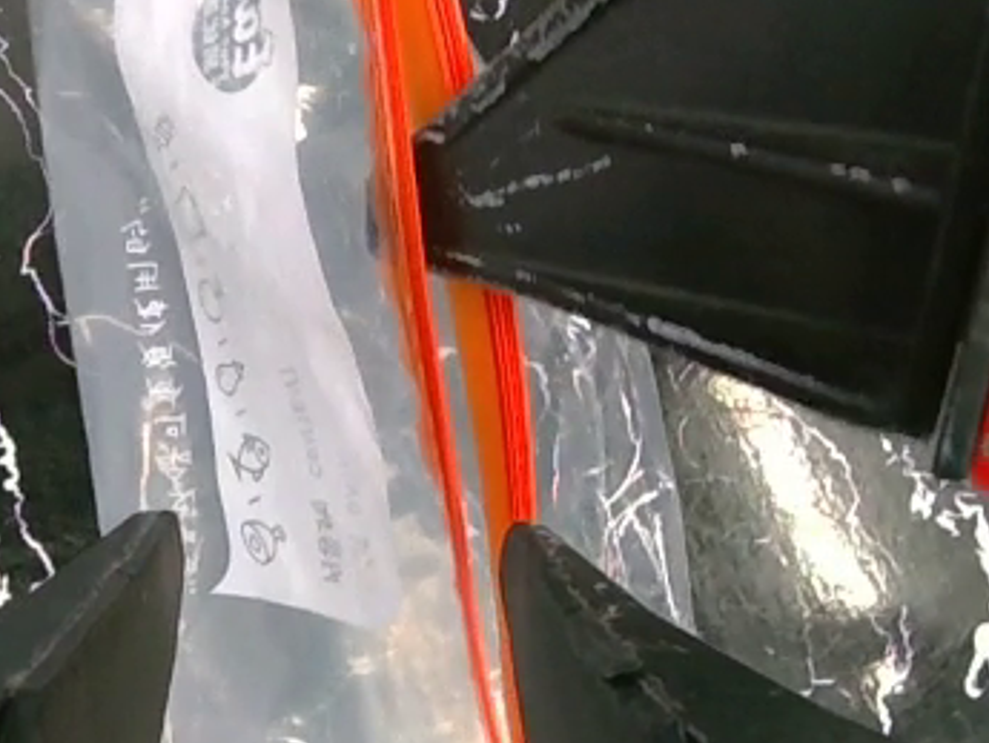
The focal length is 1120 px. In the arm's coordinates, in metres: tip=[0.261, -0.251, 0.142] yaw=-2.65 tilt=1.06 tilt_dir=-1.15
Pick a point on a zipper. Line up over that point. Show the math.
Zipper: pixel (394, 142)
Spot straight below the gripper: (284, 587)
Offset right in the image ≈ 0.005 m
Offset up in the image ≈ 0.054 m
Image right, in the arm's axes = (cos(yaw), sin(yaw)) = (cos(-2.65), sin(-2.65)) = (-0.882, -0.472)
Image up, in the arm's axes = (-sin(yaw), cos(yaw)) = (0.472, -0.882)
Move = offset right · image right + offset up · image up = 0.005 · (-0.882, -0.472) + 0.054 · (0.472, -0.882) = (0.021, -0.050) m
Target = tip + move = (0.261, -0.251) + (0.021, -0.050) = (0.282, -0.301) m
Length of the move = √(0.021² + (-0.050)²) = 0.054 m
Already lined up (within 0.02 m)? 0.054 ≥ 0.02, so no
